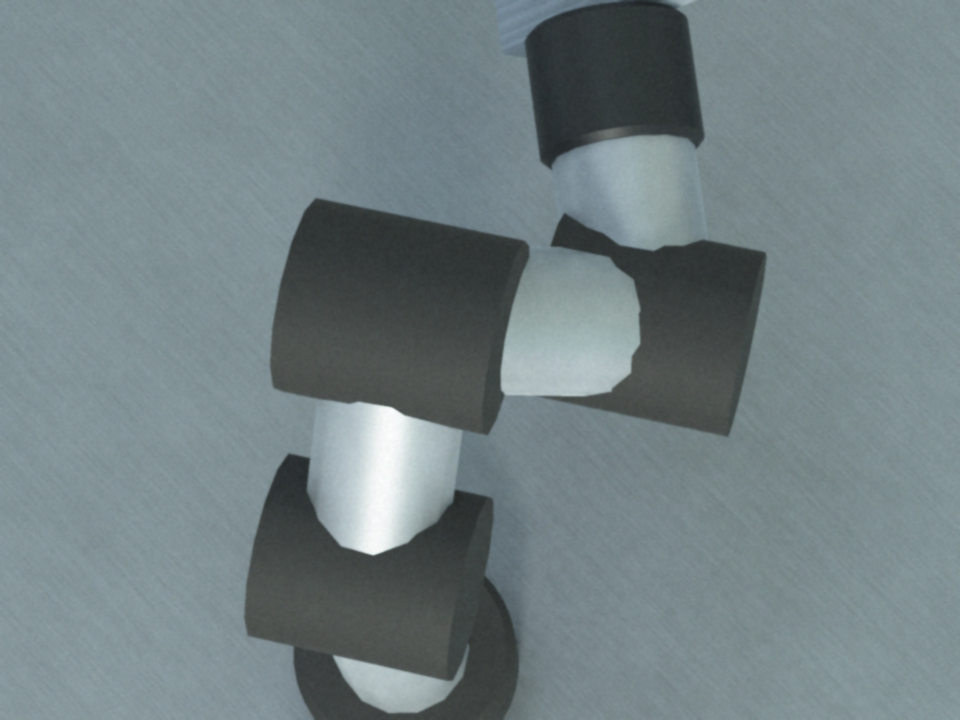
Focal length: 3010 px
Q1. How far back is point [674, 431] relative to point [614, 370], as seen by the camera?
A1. 0.7 feet.

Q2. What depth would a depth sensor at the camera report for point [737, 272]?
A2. 3.8 feet.

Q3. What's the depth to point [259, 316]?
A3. 4.7 feet.

